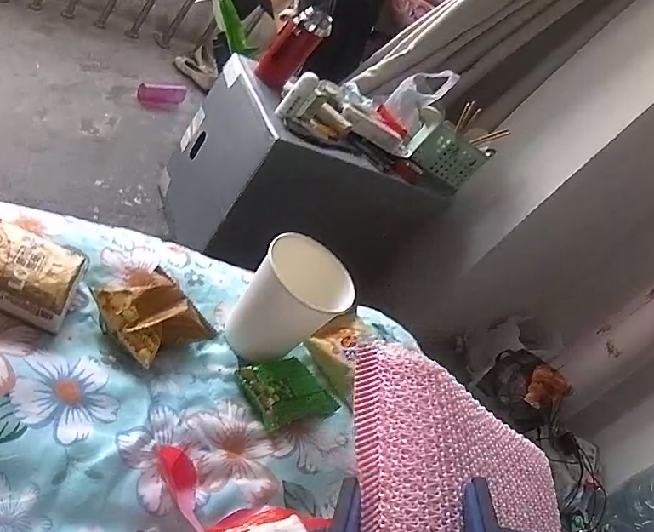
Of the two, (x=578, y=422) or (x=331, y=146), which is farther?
(x=578, y=422)

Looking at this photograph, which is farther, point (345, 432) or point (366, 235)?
point (366, 235)

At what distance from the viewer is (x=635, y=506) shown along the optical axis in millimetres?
1231

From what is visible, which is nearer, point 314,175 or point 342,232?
point 314,175

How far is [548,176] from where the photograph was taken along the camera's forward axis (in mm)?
1264

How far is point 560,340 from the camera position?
5.712ft

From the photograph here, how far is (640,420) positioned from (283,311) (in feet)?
5.32

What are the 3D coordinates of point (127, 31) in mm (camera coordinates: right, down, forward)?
(-859, -1005, 1945)

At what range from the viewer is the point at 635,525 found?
1203mm

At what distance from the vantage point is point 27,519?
0.21 meters

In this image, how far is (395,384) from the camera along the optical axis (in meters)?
0.15

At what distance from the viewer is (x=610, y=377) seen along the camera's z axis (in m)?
1.42

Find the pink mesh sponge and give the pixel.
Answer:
(438, 471)

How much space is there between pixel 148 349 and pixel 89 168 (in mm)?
1090

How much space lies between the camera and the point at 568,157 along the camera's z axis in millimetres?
1228

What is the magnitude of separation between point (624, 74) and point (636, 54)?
2.71 inches

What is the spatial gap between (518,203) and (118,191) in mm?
1026

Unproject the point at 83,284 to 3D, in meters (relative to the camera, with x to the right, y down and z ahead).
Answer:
(-0.176, 0.006, 0.350)
